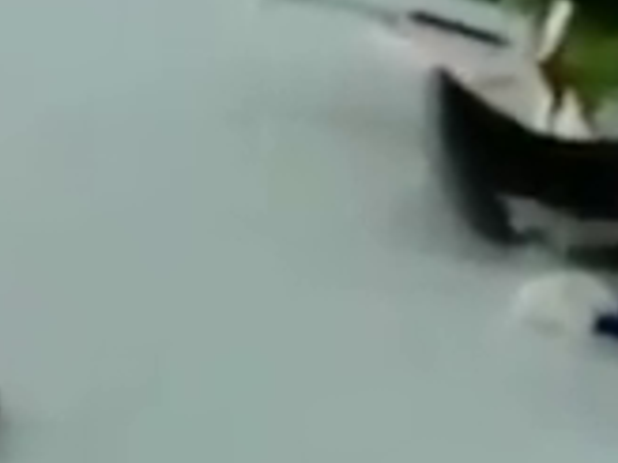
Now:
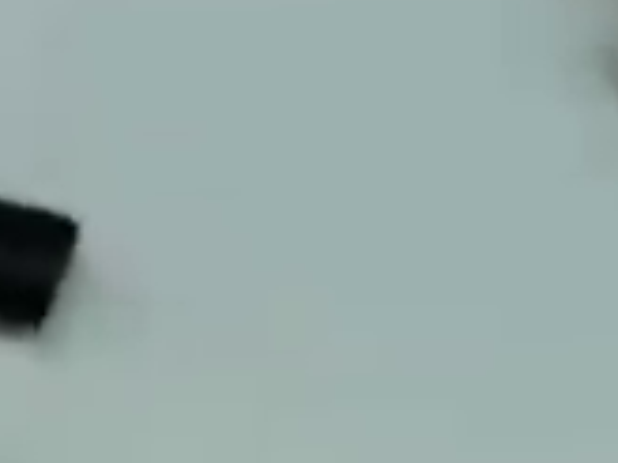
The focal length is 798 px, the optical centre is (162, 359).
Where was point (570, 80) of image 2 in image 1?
[382, 245]
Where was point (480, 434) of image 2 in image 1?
out of view
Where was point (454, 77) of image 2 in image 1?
[267, 271]
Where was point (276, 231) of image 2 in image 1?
[112, 449]
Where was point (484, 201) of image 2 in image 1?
[301, 380]
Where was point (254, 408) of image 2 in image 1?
out of view
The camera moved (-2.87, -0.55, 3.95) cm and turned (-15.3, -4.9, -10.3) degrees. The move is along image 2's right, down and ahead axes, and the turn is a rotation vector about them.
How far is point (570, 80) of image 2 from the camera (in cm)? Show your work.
Match in image 1: (382, 245)
Lens distortion: too large to triangulate
Depth by eye ≈ 33.9 cm
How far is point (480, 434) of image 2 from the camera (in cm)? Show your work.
Match in image 1: out of view, so can't triangulate
Depth by eye ≈ 21.8 cm
